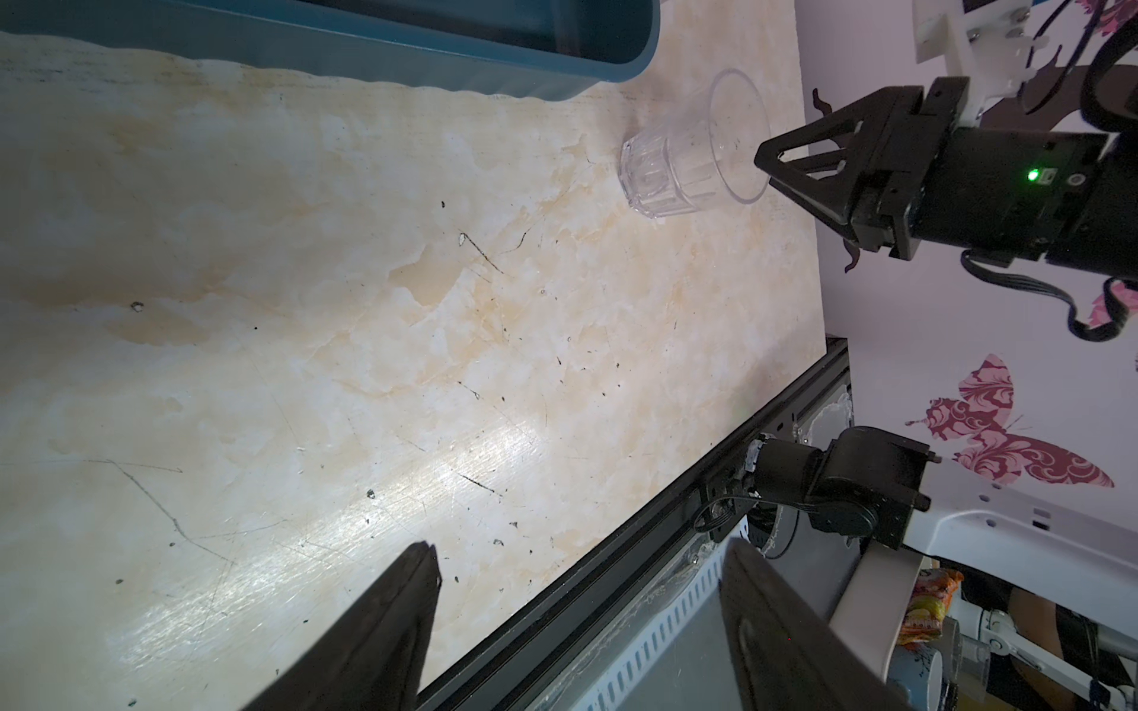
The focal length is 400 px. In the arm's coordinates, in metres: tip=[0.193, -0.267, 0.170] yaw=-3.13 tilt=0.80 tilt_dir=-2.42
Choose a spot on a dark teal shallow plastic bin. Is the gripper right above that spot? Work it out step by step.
Dark teal shallow plastic bin: at (492, 63)
Going straight down, the gripper lands at: (392, 442)
Error right in the image ≈ 0.023 m
Error up in the image ≈ 0.169 m
Image right, in the arm's axes = (cos(yaw), sin(yaw)) = (cos(-3.13), sin(-3.13)) = (-1.000, -0.012)
Image up, in the arm's axes = (-sin(yaw), cos(yaw)) = (0.012, -1.000)
Move = error right * image right + error up * image up = 0.023 * (-1.000, -0.012) + 0.169 * (0.012, -1.000) = (-0.021, -0.169) m
Goal = tip + move = (0.193, -0.267) + (-0.021, -0.169) = (0.172, -0.436) m
Length of the move = sqrt((-0.021)^2 + (-0.169)^2) = 0.170 m
Lined up (within 0.02 m)? 0.170 >= 0.02, so no
